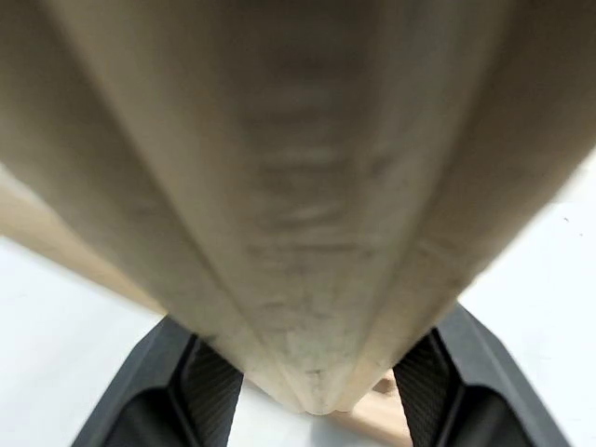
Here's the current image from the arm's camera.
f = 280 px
Euclidean distance point 378,359 to point 182,363 (centimeters) = 4
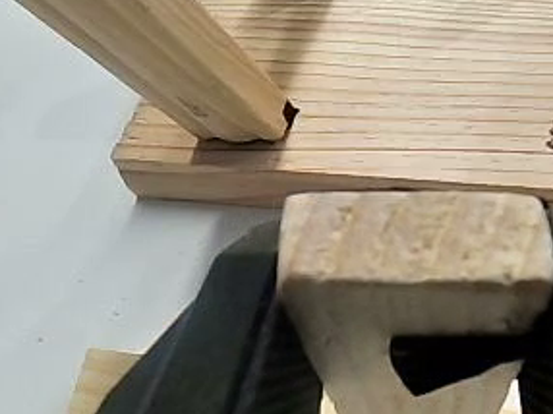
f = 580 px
Euclidean distance point 302,144 to point 186,41 (centimeters) = 6
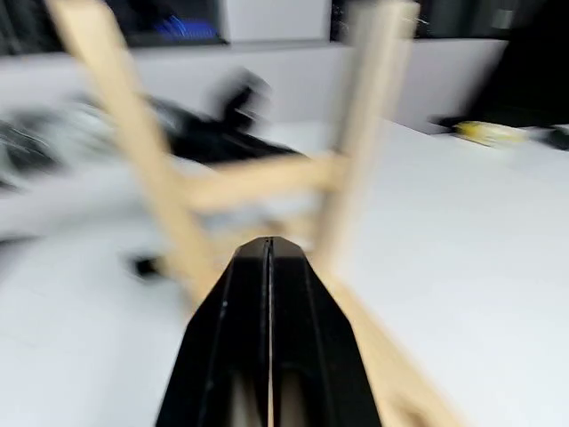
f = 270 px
Euclidean distance point 478,352 to point 199,120 (centimeters) = 32
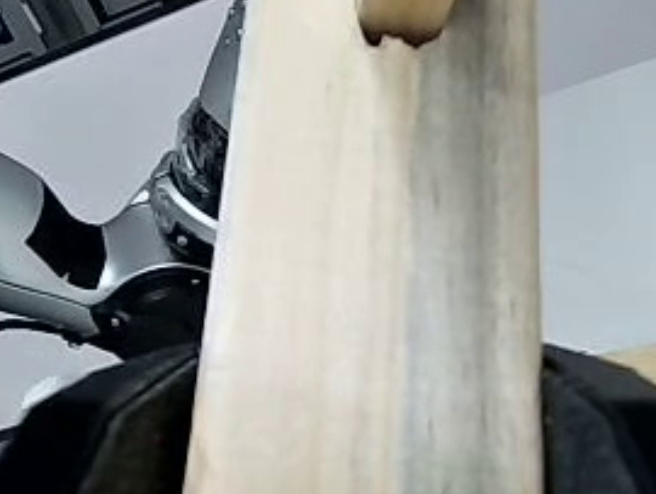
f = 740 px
Euclidean distance point 159,259 to point 375,195 (centimeters) = 33
